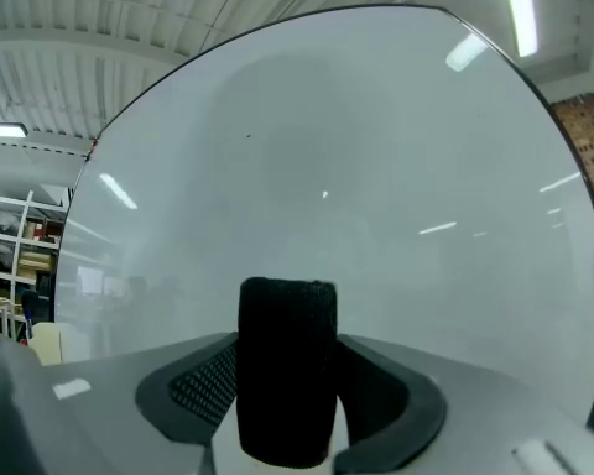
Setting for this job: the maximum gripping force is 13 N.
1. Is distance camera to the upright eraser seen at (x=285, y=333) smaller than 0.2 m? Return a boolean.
True
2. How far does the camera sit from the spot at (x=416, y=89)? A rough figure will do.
0.17 m
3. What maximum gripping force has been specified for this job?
13 N
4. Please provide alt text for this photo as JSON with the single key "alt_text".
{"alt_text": "Wide-angle view from a gripper holding a dark block-shaped object in front of a glossy whiteboard, with ceiling lights overhead and shelving at the left."}
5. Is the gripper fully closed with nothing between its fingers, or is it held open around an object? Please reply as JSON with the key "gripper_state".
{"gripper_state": "held open around an object"}
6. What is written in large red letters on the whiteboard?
There are no large red letters on the whiteboard; it carries no visible writing.
